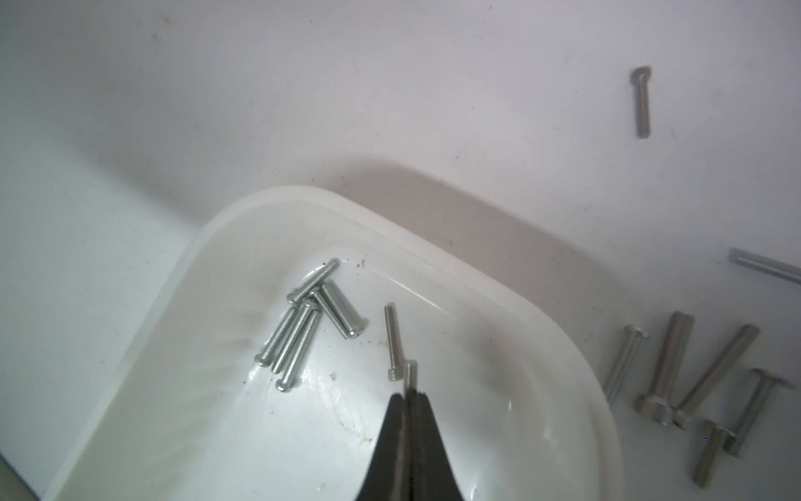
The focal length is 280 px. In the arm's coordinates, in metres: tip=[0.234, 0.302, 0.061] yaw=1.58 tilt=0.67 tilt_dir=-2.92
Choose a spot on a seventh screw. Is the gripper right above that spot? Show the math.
Seventh screw: pixel (410, 373)
Where the gripper would land: (402, 410)
Gap right in the image ≈ -0.004 m
Gap up in the image ≈ 0.001 m
Image right, in the arm's axes = (cos(yaw), sin(yaw)) = (cos(1.58), sin(1.58)) = (-0.009, 1.000)
Image up, in the arm's axes = (-sin(yaw), cos(yaw)) = (-1.000, -0.009)
Move = gap right * image right + gap up * image up = -0.004 * (-0.009, 1.000) + 0.001 * (-1.000, -0.009) = (-0.001, -0.004) m
New position = tip + move = (0.234, 0.302) + (-0.001, -0.004) = (0.233, 0.298) m
Distance to move = sqrt((-0.001)^2 + (-0.004)^2) = 0.004 m
Lined up (within 0.02 m)? 0.004 < 0.02, so yes
